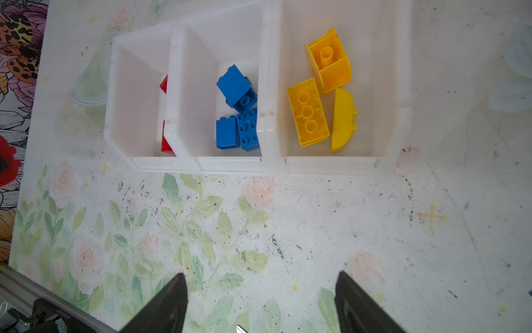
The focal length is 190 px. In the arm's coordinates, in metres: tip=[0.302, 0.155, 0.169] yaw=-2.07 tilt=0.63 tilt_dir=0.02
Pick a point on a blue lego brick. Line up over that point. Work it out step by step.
Blue lego brick: pixel (228, 139)
Spot straight below the gripper: (303, 224)
Offset right in the image ≈ -0.102 m
Offset up in the image ≈ 0.107 m
Image right, in the arm's axes = (cos(yaw), sin(yaw)) = (cos(-2.07), sin(-2.07)) = (-0.479, -0.878)
Image up, in the arm's axes = (-sin(yaw), cos(yaw)) = (0.878, -0.479)
Move = offset right × image right + offset up × image up = -0.102 × (-0.479, -0.878) + 0.107 × (0.878, -0.479) = (0.143, 0.038) m
New position = tip + move = (0.302, 0.155) + (0.143, 0.038) = (0.445, 0.193) m
Distance to move = √(0.143² + 0.038²) = 0.148 m
Lined up to begin with (within 0.02 m)? 0.148 ≥ 0.02, so no
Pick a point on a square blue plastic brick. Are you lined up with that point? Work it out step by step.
Square blue plastic brick: pixel (233, 83)
Spot straight below the gripper: (303, 224)
Offset right in the image ≈ -0.073 m
Offset up in the image ≈ 0.159 m
Image right, in the arm's axes = (cos(yaw), sin(yaw)) = (cos(-2.07), sin(-2.07)) = (-0.479, -0.878)
Image up, in the arm's axes = (-sin(yaw), cos(yaw)) = (0.878, -0.479)
Move = offset right × image right + offset up × image up = -0.073 × (-0.479, -0.878) + 0.159 × (0.878, -0.479) = (0.175, -0.012) m
New position = tip + move = (0.302, 0.155) + (0.175, -0.012) = (0.477, 0.143) m
Distance to move = √(0.175² + (-0.012)²) = 0.175 m
Lined up (within 0.02 m)? 0.175 ≥ 0.02, so no
